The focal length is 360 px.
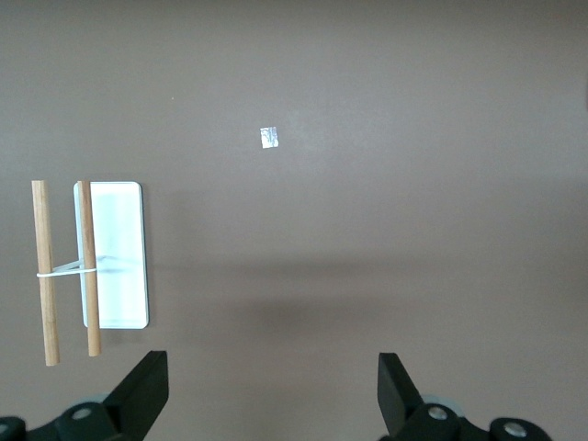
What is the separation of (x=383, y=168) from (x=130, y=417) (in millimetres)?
497

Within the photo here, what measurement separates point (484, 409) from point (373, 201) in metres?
0.394

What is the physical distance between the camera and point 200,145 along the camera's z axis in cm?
55.6

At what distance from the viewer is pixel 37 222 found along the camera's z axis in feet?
1.451

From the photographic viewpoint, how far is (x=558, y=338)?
570 millimetres

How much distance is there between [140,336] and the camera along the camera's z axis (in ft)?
1.942

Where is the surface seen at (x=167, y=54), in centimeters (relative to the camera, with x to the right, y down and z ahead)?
(-19.9, -26.1, 54.3)

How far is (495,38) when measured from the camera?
1.726 feet

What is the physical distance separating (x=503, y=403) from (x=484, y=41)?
576mm

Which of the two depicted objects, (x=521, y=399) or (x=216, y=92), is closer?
(x=216, y=92)

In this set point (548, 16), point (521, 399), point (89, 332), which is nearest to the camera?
point (89, 332)

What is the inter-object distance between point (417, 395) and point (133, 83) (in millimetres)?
592

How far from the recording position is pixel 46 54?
0.549 metres

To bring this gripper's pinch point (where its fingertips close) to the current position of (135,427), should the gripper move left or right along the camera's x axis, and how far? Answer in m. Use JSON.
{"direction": "left", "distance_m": 0.045}

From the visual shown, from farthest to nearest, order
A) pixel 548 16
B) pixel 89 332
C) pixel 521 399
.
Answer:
1. pixel 521 399
2. pixel 548 16
3. pixel 89 332

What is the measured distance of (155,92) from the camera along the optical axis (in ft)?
1.805

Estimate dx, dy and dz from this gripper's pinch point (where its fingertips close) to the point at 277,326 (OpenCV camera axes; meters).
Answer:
(-0.021, 0.105, 0.419)

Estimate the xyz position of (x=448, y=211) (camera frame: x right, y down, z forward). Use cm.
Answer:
(23.7, -2.0, 55.5)

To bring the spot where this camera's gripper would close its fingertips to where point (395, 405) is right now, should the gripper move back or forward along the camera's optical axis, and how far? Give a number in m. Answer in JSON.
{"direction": "back", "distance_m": 0.042}

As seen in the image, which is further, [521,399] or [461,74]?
[521,399]

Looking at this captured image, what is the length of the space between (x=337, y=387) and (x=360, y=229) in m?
0.267

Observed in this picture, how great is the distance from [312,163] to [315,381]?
359mm

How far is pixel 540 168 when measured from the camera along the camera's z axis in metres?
0.544

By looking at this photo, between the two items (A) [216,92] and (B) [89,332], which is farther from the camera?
(A) [216,92]

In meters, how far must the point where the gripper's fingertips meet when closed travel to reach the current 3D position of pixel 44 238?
0.421

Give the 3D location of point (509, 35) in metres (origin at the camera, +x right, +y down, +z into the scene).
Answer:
(0.316, -0.281, 0.525)

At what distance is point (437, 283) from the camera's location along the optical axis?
1.861ft
